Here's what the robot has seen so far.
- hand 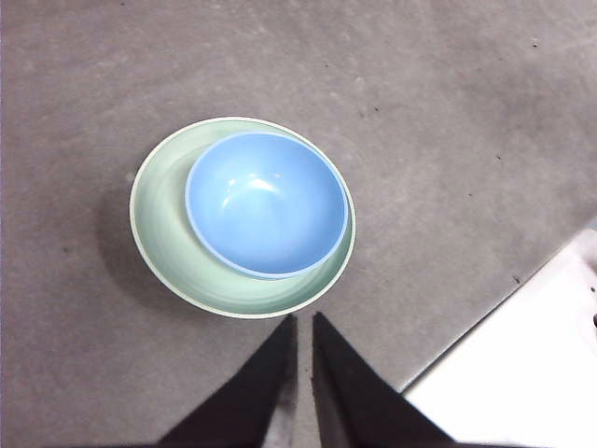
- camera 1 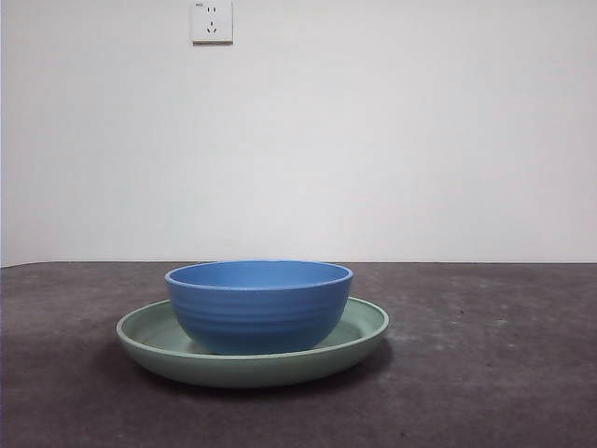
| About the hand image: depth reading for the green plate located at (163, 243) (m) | 0.332 |
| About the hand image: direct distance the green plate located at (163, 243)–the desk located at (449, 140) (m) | 0.361 |
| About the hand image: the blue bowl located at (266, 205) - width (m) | 0.135 |
